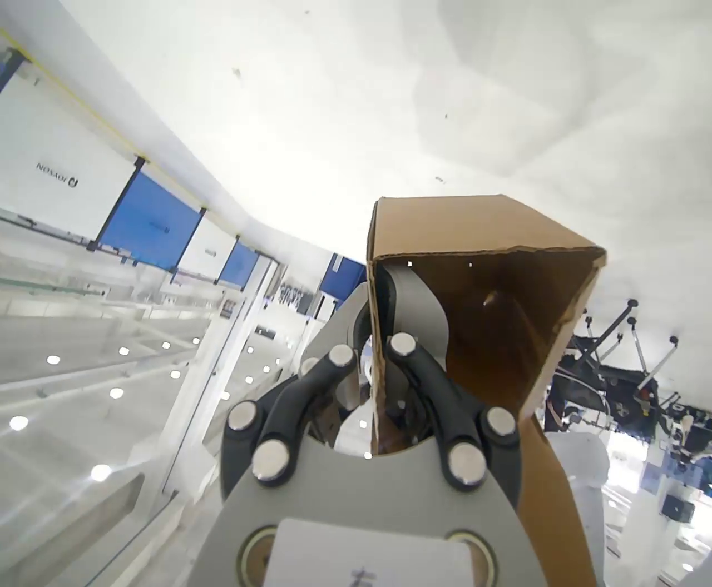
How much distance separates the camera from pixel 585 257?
99 mm

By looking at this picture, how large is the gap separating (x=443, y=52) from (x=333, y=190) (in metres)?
0.24

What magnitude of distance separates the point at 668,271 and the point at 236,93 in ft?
1.51

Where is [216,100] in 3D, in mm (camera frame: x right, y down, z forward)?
(-163, -186, 266)

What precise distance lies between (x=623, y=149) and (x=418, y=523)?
0.735ft

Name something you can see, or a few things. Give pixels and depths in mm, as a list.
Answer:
- carton (478, 233): 113 mm
- white counter (445, 83): 167 mm

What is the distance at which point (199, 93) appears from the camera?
263 millimetres

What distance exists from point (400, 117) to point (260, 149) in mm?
212

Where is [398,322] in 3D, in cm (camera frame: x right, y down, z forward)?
(1.1, 1.6, 9.7)

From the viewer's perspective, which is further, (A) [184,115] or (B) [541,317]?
(A) [184,115]

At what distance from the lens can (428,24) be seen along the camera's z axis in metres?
0.14

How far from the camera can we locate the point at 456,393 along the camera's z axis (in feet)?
0.25

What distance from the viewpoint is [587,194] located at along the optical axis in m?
0.21

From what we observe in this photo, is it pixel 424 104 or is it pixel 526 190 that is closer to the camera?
pixel 424 104

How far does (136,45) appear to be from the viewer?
220 mm

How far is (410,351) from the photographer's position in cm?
8.4

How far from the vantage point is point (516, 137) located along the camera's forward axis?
0.18 metres
